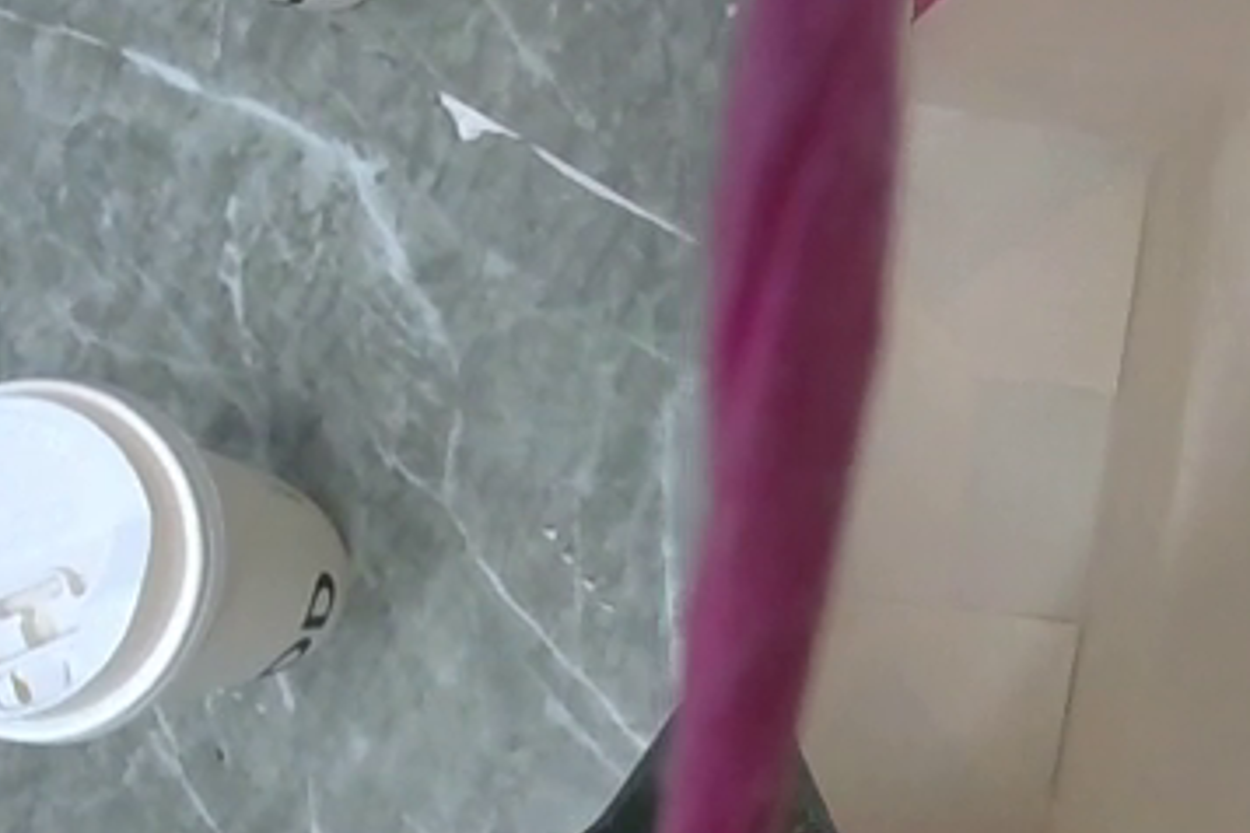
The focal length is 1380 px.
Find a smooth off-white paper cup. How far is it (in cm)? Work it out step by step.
Location: (78, 568)
Edges: (36, 382), (150, 706)
Span in pixels = √((150 − 36)² + (706 − 382)²) = 343 px
Real span ≈ 8.4 cm
Depth = focal length × real span / span in pixels = 1380 × 8.4 / 343 = 33.8 cm
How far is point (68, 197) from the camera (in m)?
0.458
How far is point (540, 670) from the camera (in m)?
0.431
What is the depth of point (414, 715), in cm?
43.6
